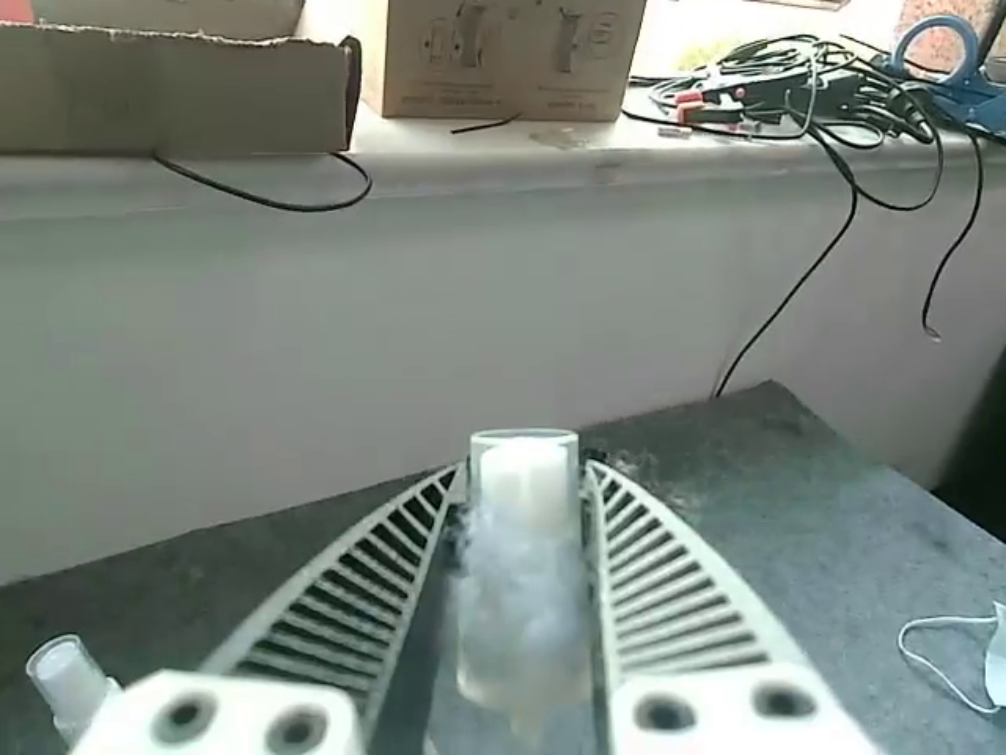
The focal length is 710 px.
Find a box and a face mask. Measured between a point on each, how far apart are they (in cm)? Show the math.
Box: pixel (85, 90), depth ≈ 29.1 cm
Face mask: pixel (997, 648), depth ≈ 47.2 cm
Difference in the image plane ≈ 58.3 cm
Depth difference = 47.2 - 29.1 = 18.1 cm
Total distance = √(difference in the image plane² + depth difference²) = √(58.3² + 18.1²) = 61.0 cm
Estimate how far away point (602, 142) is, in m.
0.47
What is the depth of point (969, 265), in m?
0.84
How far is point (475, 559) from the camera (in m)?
0.12
